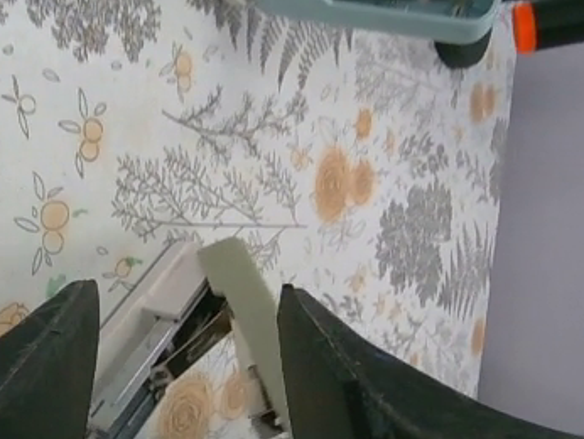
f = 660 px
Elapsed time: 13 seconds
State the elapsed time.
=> 13 seconds
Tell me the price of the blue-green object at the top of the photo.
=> Can't tell from the photo.
Where does the olive-gold bar seen at (x=233, y=308) sit, left or right, with respect to the gripper?
=> right
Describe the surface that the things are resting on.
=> It is a white surface printed with grey leaves and branches and orange round shapes.
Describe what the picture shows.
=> Two dark gripper fingers reach toward a pale greenish-beige bar beside a light-coloured object with a dark, partly open interior, on a white surface printed with plants, with part of a blue-green object at the top edge.
